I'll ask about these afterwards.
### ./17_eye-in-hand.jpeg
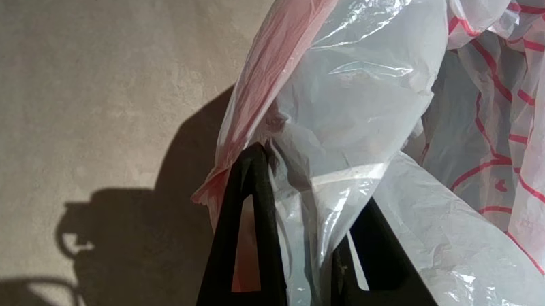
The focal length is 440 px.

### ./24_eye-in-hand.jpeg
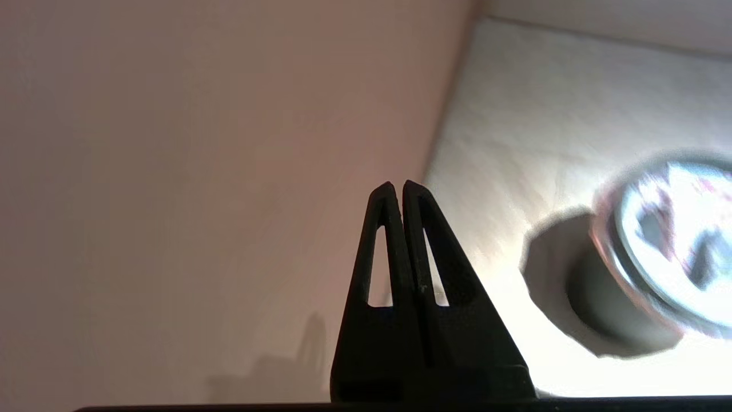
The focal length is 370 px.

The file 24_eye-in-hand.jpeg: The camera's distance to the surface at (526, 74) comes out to 103 centimeters.
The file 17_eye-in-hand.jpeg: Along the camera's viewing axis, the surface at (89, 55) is 41 centimeters out.
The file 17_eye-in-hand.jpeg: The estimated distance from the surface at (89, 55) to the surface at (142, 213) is 16 centimeters.
